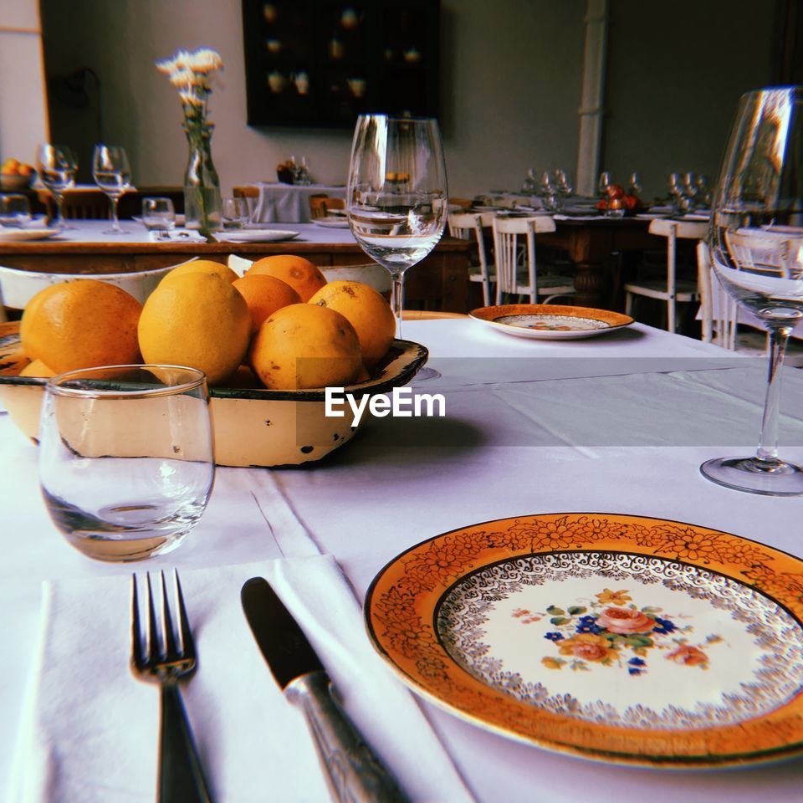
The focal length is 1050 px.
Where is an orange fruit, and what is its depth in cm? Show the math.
Position in the image: (81, 325)
Edges: (21, 329), (135, 324)
Apparent size = sqrt((135 - 21)^2 + (329 - 324)^2) = 114 px
Physical size: about 7.1 cm
Distance from the camera = focal length * physical size / apparent size = 1050 * 7.1 / 114 = 65.4 cm
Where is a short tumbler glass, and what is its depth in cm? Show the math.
Position in the image: (126, 457)
Edges: (115, 560), (135, 365)
Apparent size = sqrt((135 - 115)^2 + (560 - 365)^2) = 196 px
Physical size: about 10.0 cm
Distance from the camera = focal length * physical size / apparent size = 1050 * 10.0 / 196 = 53.6 cm
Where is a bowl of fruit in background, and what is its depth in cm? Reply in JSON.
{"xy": [224, 349], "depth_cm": 64.7}
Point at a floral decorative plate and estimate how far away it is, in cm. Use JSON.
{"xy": [635, 641], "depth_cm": 47.5}
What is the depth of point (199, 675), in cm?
45.8
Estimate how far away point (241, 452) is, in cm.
67.0
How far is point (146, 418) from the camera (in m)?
0.521
